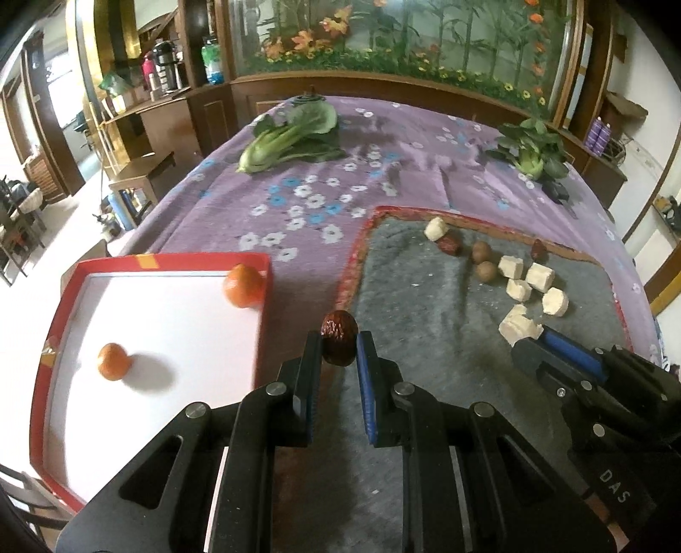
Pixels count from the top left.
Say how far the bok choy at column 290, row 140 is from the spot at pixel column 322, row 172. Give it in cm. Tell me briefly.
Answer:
Around 8.6 cm.
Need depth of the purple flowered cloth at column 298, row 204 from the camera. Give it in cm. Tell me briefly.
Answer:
Around 30.9 cm.
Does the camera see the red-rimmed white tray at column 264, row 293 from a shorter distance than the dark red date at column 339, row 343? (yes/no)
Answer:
No.
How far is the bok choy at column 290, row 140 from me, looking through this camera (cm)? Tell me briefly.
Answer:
About 36.7 cm from the camera.
